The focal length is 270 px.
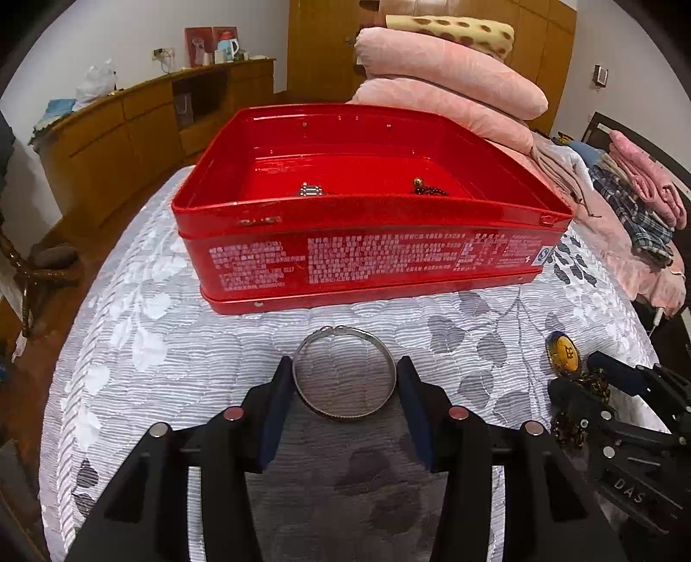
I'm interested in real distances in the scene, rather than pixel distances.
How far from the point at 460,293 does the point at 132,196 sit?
160.3cm

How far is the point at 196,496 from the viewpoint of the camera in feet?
0.248

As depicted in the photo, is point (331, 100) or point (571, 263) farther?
point (331, 100)

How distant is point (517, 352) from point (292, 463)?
5.49 inches

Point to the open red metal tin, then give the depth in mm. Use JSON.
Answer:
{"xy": [367, 255], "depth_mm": 123}

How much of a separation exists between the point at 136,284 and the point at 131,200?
144.1cm

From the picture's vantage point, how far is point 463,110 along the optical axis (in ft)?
2.032

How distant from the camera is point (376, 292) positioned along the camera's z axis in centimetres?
14.6

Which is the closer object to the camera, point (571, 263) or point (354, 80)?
point (571, 263)

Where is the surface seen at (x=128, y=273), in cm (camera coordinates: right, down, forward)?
(-16.2, -1.6, 14.8)

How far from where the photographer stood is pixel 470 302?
15.8 cm

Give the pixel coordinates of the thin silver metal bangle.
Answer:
[344,373]

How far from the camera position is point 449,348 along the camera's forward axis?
5.37 inches

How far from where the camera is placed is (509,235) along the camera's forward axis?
0.130 metres

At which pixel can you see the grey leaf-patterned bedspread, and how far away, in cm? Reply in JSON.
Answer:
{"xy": [130, 346], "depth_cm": 11.5}

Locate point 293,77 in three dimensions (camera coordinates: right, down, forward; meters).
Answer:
(-0.718, -3.007, 2.714)

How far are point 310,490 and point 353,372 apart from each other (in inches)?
2.31

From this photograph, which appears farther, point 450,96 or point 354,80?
point 354,80

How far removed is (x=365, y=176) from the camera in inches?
10.28

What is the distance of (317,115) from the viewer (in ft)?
0.812
